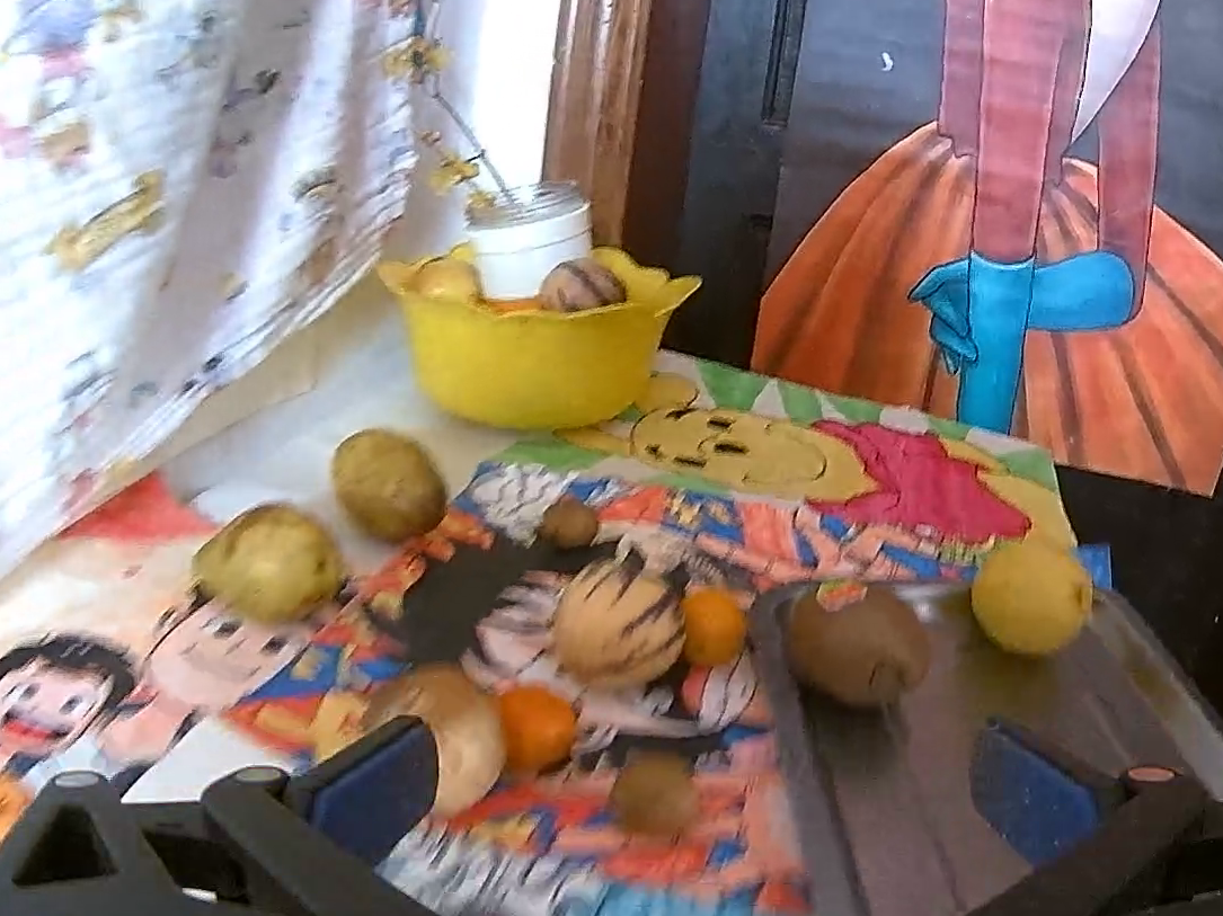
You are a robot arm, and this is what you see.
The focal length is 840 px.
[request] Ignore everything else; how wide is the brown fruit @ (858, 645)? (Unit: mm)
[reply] 59 mm.
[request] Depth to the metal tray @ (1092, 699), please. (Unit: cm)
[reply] 35.0 cm.
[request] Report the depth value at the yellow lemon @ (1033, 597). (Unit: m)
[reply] 0.354 m.
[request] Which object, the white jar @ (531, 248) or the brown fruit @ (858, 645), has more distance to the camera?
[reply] The white jar.
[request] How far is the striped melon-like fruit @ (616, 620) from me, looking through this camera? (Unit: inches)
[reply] 12.2 in.
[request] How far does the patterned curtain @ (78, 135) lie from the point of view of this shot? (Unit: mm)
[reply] 232 mm.
